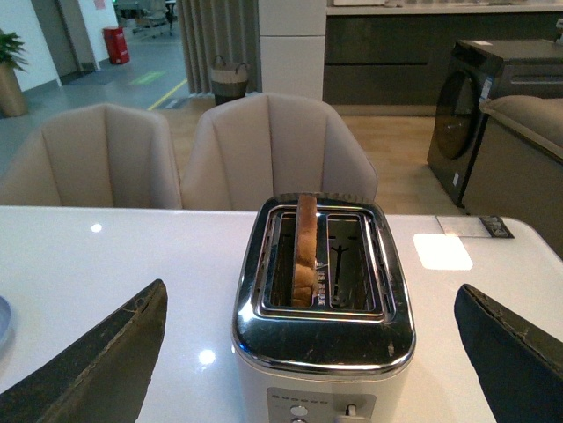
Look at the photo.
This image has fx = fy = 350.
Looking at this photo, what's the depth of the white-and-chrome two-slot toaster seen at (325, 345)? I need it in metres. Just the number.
0.265

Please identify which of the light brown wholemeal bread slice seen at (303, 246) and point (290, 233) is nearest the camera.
light brown wholemeal bread slice seen at (303, 246)

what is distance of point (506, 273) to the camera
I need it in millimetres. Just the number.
603

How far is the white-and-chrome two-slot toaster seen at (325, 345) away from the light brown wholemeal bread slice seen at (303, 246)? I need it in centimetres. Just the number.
8.7

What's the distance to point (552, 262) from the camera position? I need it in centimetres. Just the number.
62.7

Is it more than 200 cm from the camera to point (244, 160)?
no

